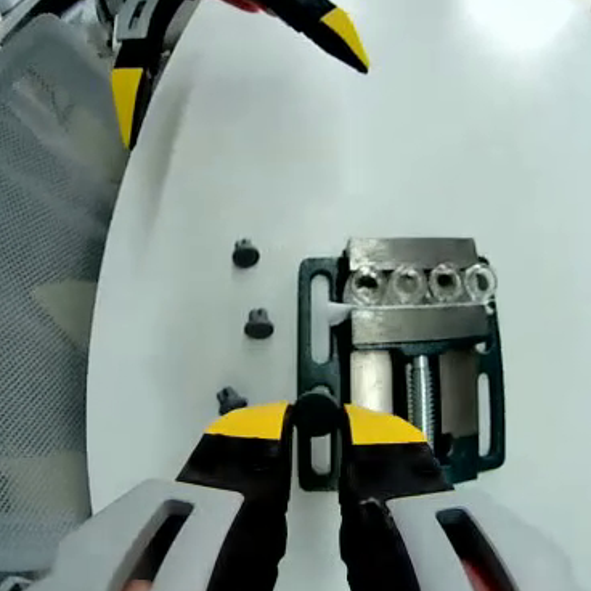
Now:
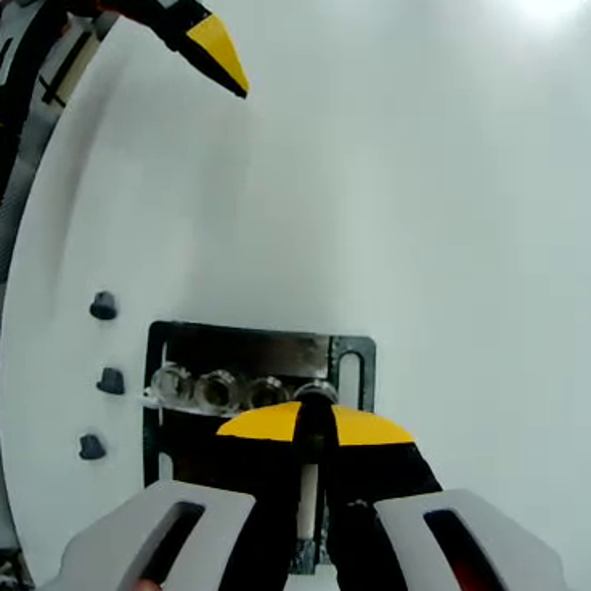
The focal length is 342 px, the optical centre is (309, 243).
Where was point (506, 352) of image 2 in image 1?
[573, 268]
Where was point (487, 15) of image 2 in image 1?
[503, 26]
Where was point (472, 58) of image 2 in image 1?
[501, 60]
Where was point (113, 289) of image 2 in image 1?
[249, 238]
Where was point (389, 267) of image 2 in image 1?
[483, 206]
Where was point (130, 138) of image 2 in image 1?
[241, 114]
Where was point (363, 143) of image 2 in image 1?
[443, 120]
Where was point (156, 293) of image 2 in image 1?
[298, 236]
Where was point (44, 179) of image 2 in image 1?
[144, 150]
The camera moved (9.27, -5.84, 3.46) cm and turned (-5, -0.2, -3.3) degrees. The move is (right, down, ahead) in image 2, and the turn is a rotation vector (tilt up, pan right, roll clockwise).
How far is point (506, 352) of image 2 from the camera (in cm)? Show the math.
Same point in image 1: (573, 268)
Lens distortion: too large to triangulate
Estimated depth: about 19.2 cm
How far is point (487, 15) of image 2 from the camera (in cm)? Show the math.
Same point in image 1: (503, 26)
Lens distortion: too large to triangulate
Estimated depth: about 31.2 cm
